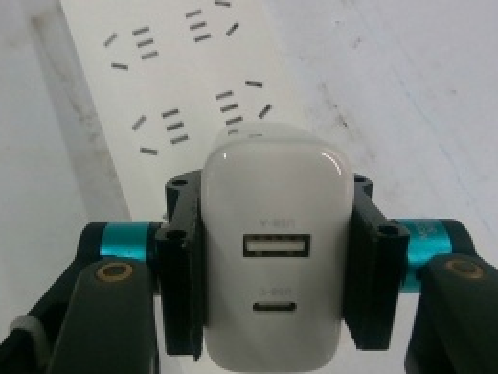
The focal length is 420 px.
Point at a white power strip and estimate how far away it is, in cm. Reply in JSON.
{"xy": [184, 70], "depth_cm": 18.7}
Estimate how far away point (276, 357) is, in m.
0.101
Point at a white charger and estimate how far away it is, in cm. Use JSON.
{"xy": [274, 175], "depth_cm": 8.8}
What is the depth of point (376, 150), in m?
0.213
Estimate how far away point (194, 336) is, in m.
0.087
